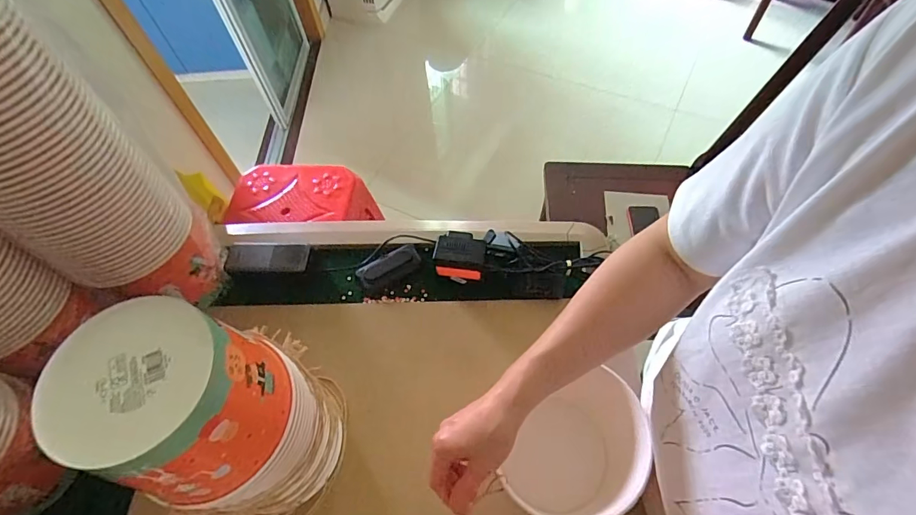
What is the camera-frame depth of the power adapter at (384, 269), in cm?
71.5
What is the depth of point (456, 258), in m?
0.650
